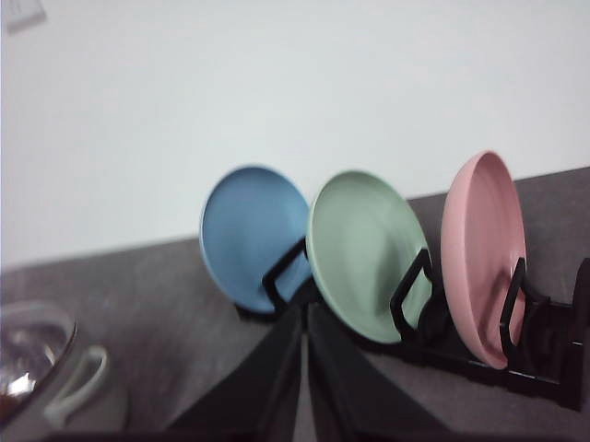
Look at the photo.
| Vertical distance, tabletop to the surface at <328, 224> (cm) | 14.7 |
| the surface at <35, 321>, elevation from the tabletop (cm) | 12.7 |
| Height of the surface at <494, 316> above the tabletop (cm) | 5.6 |
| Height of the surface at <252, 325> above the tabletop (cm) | 0.0 |
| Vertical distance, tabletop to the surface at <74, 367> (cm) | 12.7 |
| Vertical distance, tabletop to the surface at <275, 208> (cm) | 11.8 |
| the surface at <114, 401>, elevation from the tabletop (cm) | 6.1 |
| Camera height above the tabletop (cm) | 36.4 |
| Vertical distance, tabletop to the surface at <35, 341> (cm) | 10.5 |
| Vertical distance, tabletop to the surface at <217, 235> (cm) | 13.8 |
